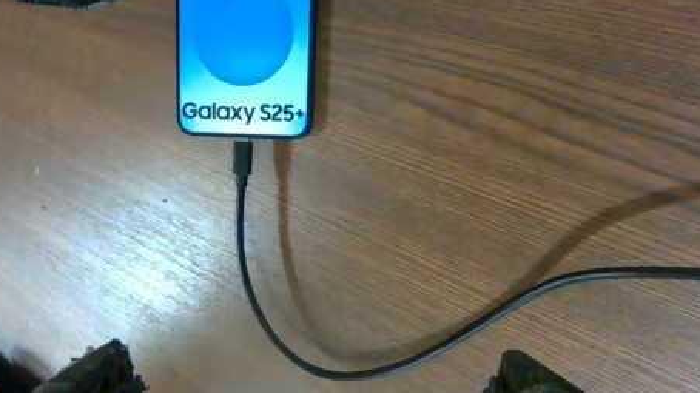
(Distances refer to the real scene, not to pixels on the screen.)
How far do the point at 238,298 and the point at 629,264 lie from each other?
20.9 cm

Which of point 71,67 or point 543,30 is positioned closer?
point 543,30

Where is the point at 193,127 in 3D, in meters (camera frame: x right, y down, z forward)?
(-0.089, -0.039, 0.279)

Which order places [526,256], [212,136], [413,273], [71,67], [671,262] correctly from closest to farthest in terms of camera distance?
1. [671,262]
2. [526,256]
3. [413,273]
4. [212,136]
5. [71,67]

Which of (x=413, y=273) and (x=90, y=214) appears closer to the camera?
(x=413, y=273)

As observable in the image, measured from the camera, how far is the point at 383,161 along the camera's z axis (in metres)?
0.26

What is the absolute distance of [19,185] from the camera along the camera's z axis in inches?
15.54

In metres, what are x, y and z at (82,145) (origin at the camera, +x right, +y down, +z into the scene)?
(-0.197, -0.037, 0.354)

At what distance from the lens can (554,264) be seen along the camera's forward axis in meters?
0.23

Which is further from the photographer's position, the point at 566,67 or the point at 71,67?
the point at 71,67

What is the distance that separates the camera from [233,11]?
0.27 metres

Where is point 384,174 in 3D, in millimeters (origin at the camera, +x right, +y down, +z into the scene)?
(17, -11, 255)

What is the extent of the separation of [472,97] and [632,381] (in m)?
0.14

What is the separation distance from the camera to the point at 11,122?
0.39 metres

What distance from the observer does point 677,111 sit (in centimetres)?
20.0

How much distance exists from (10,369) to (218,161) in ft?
1.05

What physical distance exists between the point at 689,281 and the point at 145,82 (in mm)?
311

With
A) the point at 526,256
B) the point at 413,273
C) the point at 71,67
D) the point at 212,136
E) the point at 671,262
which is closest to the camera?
the point at 671,262

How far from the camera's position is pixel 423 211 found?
9.80 inches

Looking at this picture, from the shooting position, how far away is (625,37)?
0.669 ft

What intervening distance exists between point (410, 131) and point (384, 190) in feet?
0.11

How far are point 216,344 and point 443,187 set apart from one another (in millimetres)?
181

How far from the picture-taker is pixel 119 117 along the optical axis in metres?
0.34
